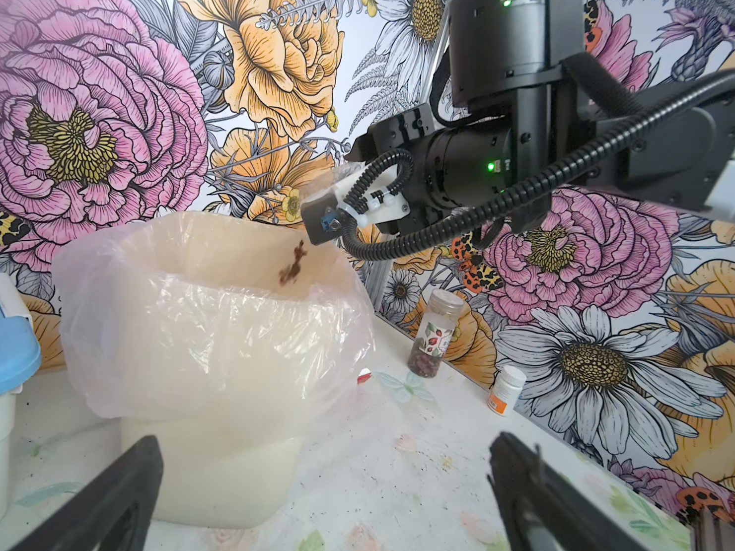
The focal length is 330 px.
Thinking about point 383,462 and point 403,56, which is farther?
point 403,56

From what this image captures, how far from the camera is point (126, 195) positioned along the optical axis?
457mm

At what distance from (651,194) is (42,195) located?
2.004ft

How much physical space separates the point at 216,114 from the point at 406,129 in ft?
1.25

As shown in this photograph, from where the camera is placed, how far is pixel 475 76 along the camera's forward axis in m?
0.21

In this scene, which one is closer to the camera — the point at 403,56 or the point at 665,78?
the point at 665,78

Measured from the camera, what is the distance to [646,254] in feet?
2.12

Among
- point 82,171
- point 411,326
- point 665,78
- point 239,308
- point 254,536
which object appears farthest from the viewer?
point 411,326

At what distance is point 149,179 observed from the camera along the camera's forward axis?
1.549 ft

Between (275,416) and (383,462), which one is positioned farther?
(383,462)

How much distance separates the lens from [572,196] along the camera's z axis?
0.70 meters

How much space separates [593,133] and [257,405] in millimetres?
271

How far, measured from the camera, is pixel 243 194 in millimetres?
601

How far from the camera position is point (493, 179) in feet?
0.74

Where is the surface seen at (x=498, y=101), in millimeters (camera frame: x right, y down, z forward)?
(79, -102, 216)

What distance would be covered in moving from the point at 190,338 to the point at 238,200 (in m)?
0.43

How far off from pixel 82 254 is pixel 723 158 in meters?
0.42

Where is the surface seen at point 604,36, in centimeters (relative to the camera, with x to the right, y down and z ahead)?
(42.9, -41.1, 65.5)

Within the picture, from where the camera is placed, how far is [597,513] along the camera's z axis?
7.3cm

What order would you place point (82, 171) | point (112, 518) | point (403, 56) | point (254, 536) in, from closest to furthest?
point (112, 518)
point (254, 536)
point (82, 171)
point (403, 56)

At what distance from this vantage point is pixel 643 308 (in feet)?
2.16

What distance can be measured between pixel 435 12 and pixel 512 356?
76.3 cm

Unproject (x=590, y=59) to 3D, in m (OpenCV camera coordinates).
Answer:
(0.126, -0.116, 0.204)
